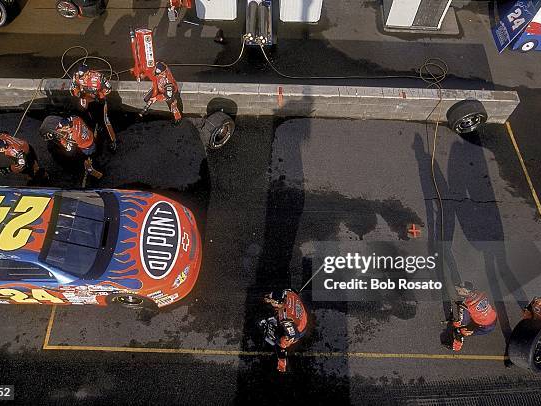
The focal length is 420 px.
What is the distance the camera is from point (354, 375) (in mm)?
7364

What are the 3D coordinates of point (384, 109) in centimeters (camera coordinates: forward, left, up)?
(974, -261, 214)

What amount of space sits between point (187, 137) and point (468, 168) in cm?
634

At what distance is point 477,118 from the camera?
31.3ft

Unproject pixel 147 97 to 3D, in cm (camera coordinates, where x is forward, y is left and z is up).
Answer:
(876, 258, 221)

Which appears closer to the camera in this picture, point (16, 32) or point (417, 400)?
point (417, 400)

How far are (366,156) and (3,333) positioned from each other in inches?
316

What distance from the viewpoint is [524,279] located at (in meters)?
8.35

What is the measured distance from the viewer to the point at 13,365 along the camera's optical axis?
7.13 metres

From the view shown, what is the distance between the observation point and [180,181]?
29.6 feet

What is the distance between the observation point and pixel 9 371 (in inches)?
279

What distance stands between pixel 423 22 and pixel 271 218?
713cm

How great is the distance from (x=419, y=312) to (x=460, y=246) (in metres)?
1.69

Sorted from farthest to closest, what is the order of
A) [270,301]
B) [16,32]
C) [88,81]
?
[16,32] > [88,81] > [270,301]

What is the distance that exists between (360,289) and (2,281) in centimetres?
622

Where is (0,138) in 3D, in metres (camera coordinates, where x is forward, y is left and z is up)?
(7.52, 4.92, 1.18)

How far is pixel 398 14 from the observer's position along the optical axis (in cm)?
1125

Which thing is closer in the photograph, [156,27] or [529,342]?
[529,342]

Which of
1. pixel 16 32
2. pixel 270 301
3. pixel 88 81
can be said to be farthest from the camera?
pixel 16 32

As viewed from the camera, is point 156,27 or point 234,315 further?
point 156,27

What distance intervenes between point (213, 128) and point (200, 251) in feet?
9.23

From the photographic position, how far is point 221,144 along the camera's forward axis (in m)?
9.37

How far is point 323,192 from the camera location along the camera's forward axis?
9073 mm
